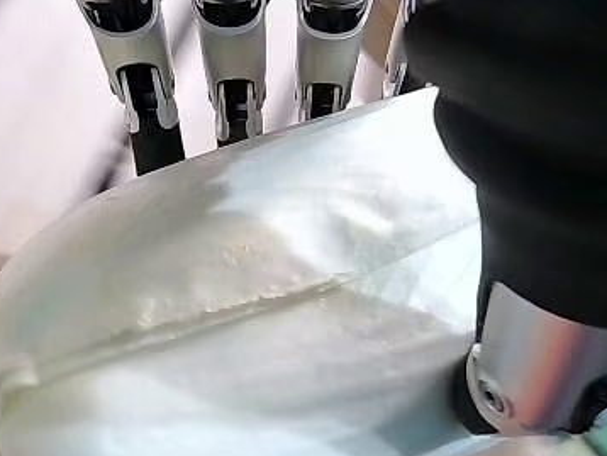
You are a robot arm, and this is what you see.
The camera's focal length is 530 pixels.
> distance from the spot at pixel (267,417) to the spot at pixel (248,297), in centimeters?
about 2.2 centimeters
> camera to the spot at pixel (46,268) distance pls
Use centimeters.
about 9.6 centimeters
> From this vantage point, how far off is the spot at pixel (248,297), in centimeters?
about 9.7 centimeters
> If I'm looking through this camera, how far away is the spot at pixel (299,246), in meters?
about 0.105 meters
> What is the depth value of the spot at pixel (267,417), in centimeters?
about 8.6 centimeters
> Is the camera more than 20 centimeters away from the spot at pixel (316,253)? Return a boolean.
false
